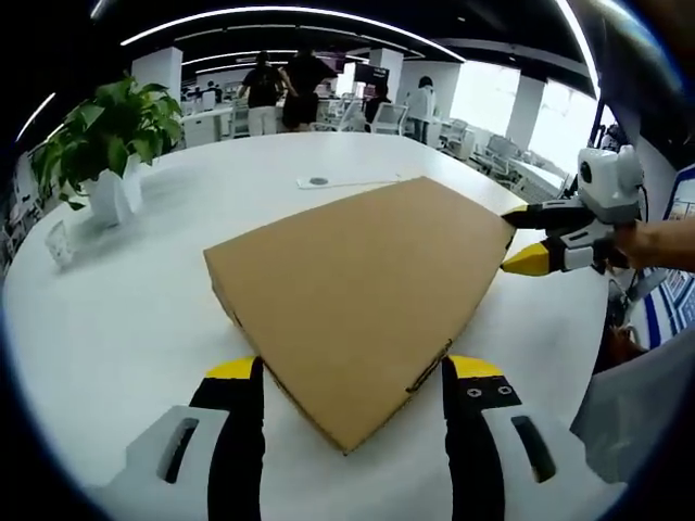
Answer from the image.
lens-to-spot at pixel <479, 215> distance (centimeters)	21.8
shallower of the closed brown cardboard shoe box seen at <348, 293> and the spot at pixel <344, 66>	closed brown cardboard shoe box seen at <348, 293>
nearer the camera, the spot at pixel <462, 112> or the spot at pixel <479, 223>	spot at pixel <479, 223>
the spot at pixel <512, 237> depth value (centimeters)	20.7
